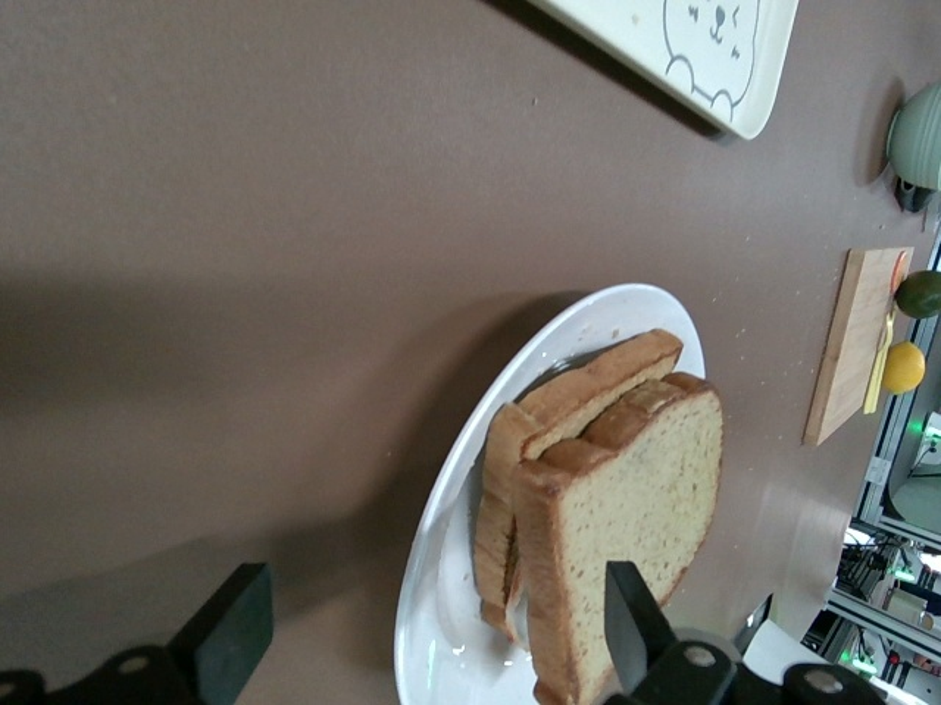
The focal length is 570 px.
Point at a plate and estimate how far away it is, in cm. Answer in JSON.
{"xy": [456, 660], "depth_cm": 24.7}
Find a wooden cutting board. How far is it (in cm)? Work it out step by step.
Location: (863, 300)
Edges: (817, 443), (881, 249)
Span in pixels = √((881 - 817)² + (443 - 249)²) = 204 px
Actual span ≈ 25.0 cm
Distance from the camera = focal length · actual span / span in pixels = 570 · 25.0 / 204 = 69.9 cm
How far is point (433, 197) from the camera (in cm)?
19.1
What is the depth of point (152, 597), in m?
0.15
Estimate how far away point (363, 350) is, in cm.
18.6
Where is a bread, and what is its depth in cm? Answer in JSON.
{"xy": [625, 491], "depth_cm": 22.5}
